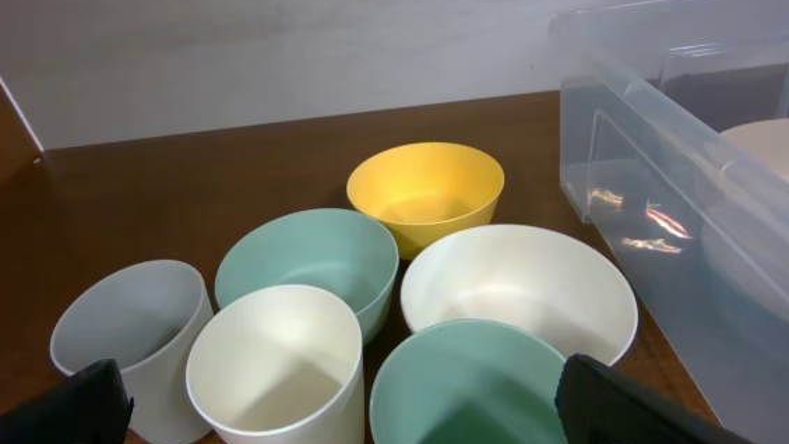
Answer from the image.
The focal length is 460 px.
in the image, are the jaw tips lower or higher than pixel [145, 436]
In the image, the jaw tips appear higher than pixel [145, 436].

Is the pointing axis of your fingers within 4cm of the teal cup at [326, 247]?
no

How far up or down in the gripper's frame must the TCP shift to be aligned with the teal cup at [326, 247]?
In the end effector's frame, the vertical correction needed to align with the teal cup at [326, 247] is 9.7cm down.

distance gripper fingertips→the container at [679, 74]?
The container at [679, 74] sits 39.9cm from the gripper's fingertips.

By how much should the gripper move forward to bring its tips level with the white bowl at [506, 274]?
For the fingertips to be even with the white bowl at [506, 274], the arm must advance 18.0cm.

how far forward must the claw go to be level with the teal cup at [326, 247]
In the pointing direction, the distance still to close between the jaws and the teal cup at [326, 247] is 23.1cm.

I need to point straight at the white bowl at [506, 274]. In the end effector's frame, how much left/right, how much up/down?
In gripper coordinates, pointing the fingers straight at the white bowl at [506, 274] calls for a shift of 10.4cm right and 8.9cm down.

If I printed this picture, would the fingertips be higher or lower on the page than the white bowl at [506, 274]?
The fingertips are lower in the picture.

